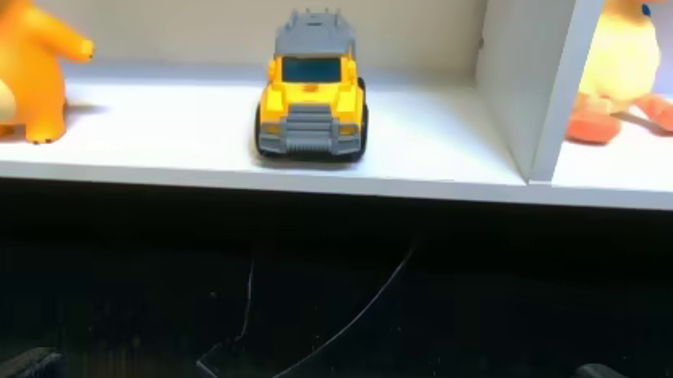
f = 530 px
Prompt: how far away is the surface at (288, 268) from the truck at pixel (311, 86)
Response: Approximately 13.7cm

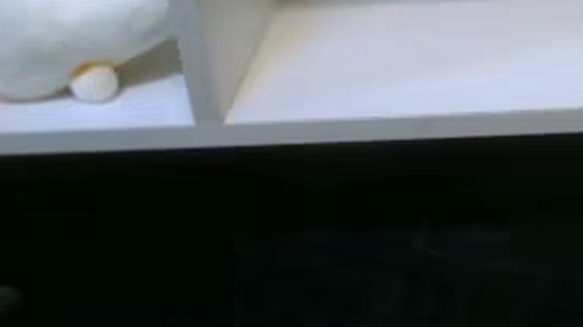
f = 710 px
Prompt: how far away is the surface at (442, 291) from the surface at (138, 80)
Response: Approximately 18.4cm

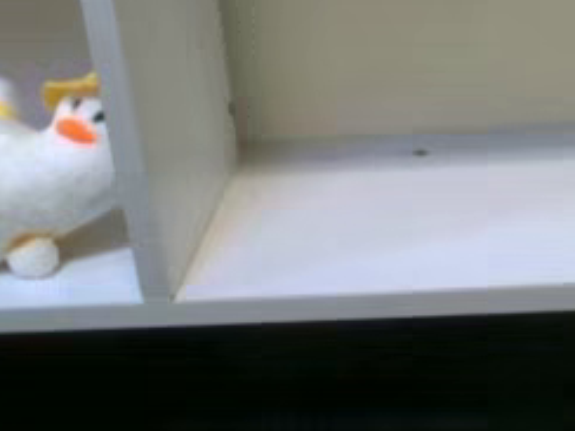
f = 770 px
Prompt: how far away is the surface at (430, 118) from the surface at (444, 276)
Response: Approximately 17.3cm

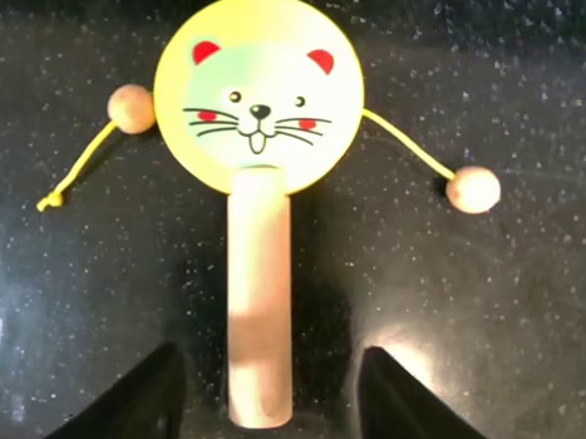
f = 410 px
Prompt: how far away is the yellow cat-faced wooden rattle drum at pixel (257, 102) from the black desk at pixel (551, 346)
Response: Approximately 10.2cm

